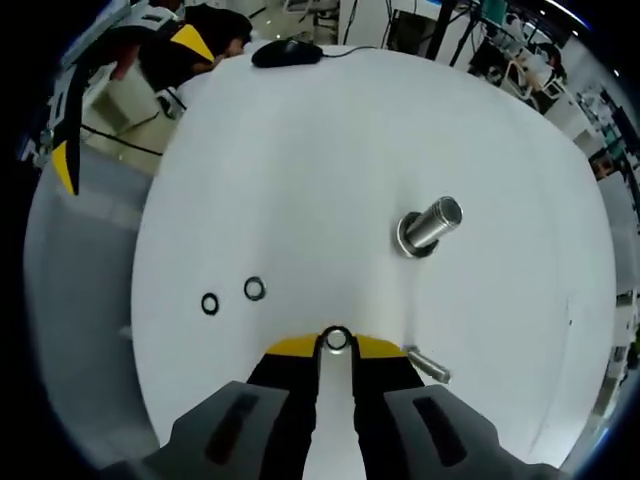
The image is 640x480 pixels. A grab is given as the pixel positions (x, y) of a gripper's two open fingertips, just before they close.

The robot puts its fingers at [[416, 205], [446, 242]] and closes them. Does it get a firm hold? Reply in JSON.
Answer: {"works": true}

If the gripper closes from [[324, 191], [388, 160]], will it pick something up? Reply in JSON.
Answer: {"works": false, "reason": "misses"}

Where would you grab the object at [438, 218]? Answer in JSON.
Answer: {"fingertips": [[409, 203], [444, 254]]}

